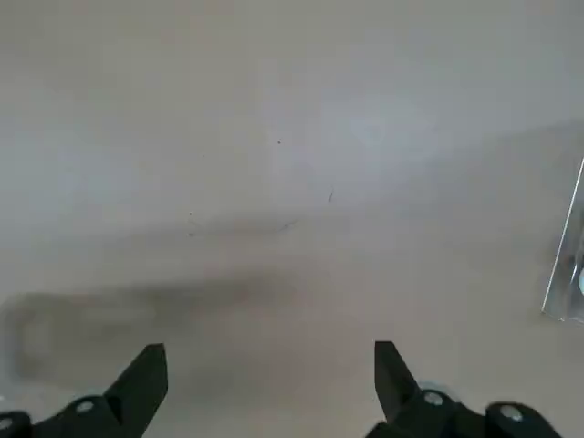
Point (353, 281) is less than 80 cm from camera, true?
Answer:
yes
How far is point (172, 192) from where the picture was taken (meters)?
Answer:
about 0.48 m
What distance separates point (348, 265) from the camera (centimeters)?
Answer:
about 48 cm
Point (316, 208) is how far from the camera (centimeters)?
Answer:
about 48 cm
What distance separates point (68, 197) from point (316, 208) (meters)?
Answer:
about 0.34 m
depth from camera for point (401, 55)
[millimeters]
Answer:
about 452 mm
